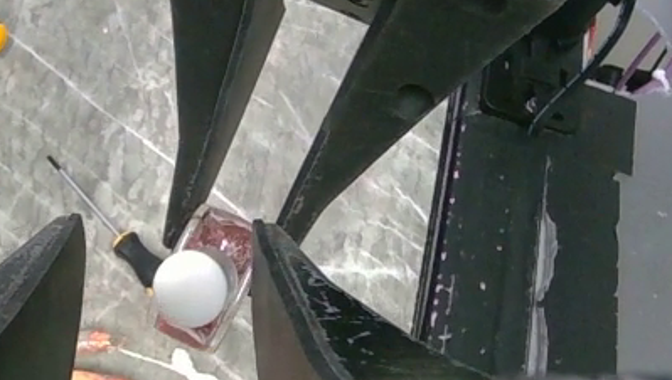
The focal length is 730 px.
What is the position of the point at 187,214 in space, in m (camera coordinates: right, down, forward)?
(-0.038, 0.006, 0.184)

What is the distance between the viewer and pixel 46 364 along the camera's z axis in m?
0.102

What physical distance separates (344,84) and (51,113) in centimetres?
36.1

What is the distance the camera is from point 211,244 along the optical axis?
178 mm

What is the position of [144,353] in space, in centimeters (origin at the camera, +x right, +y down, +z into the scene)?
(-11.2, 9.6, 41.5)

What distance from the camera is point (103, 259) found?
1.413ft

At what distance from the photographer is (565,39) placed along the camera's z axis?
567 millimetres

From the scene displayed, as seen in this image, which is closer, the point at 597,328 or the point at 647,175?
the point at 597,328

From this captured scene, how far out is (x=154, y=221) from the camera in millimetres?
449

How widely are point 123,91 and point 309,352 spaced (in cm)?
43.1

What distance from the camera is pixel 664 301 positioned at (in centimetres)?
51.6

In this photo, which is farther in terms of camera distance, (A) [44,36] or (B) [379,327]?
(A) [44,36]

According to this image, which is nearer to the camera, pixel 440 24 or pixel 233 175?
pixel 440 24

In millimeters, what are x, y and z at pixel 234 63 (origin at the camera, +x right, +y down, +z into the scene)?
(-21, -27, 150)

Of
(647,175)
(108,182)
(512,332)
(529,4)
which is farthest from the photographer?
(647,175)

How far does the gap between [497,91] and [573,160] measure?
0.229 feet

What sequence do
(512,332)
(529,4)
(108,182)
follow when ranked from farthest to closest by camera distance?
(512,332) → (108,182) → (529,4)

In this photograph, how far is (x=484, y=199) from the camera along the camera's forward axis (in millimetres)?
516

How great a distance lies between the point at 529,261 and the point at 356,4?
34.5cm

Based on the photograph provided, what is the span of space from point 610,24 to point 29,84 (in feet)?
1.446

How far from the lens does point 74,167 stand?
450 millimetres

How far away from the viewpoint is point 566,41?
0.569m

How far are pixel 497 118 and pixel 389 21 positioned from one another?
429 mm
